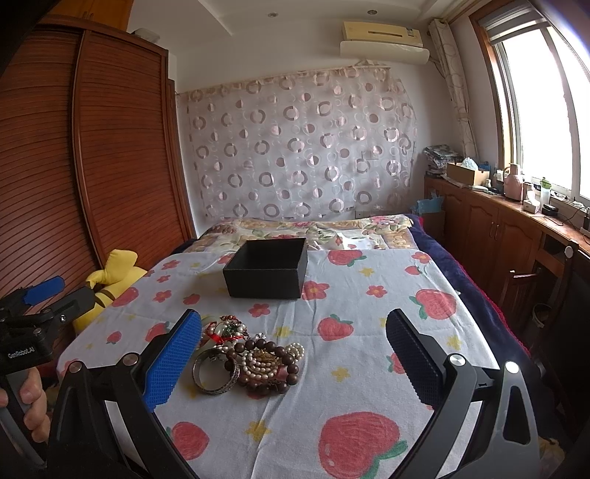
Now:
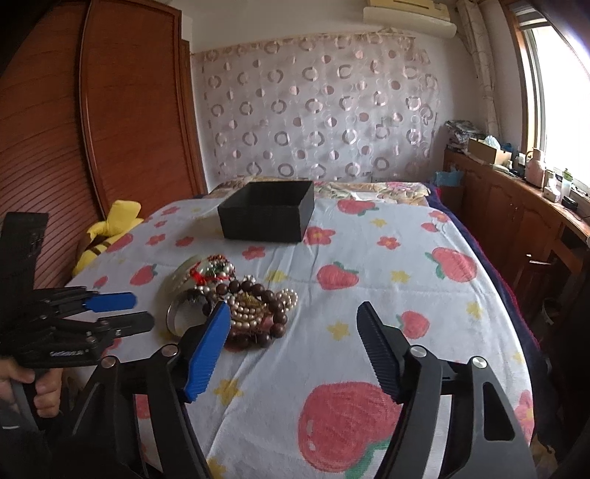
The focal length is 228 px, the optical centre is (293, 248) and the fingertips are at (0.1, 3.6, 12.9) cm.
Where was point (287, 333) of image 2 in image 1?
[299, 380]
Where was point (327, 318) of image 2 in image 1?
[330, 364]
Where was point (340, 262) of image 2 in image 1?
[336, 314]
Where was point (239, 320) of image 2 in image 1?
[258, 373]
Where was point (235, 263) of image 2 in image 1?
[244, 322]
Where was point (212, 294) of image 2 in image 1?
[231, 352]
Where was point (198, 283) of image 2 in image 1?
[217, 343]
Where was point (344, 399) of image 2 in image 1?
[351, 426]
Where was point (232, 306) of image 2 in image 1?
[250, 361]
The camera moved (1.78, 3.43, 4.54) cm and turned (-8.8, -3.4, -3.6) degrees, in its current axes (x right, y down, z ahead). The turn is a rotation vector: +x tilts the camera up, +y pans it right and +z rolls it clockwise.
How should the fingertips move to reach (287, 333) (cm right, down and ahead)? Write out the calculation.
Same point in image 1: (299, 380)
Lens distortion: large, but it mostly cancels out here
With the camera's turn undone = (299, 380) rotated by (8.8, 3.4, 3.6) degrees = (305, 338)
Shift in x = 305 - 287 = 18 px
Pixels from centre = 305 - 293 = 12 px
Depth = (focal length × move right - pixels from centre × move ahead) / shift = (228 × 1.78 - 12 × 4.54) / 18 = (405.84 - 54.48) / 18 = 351.36 / 18 = 19.5 cm
Right of the camera ≈ -0.6 cm
Down from the camera ≈ 7.6 cm
Offset = (right, down, depth) - fingertips = (-0.6, 7.6, 19.5) - (0.1, 3.6, 12.9) = (-0.7, 4.0, 6.6) cm
Between the fingers? no
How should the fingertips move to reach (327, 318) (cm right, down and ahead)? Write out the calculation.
Same point in image 1: (330, 364)
Lens distortion: too large to triangulate
Depth ≈ 21.1 cm
Right of the camera ≈ 3.2 cm
Down from the camera ≈ 6.7 cm
Offset = (right, down, depth) - fingertips = (3.2, 6.7, 21.1) - (0.1, 3.6, 12.9) = (3.1, 3.1, 8.2) cm
Between the fingers? no
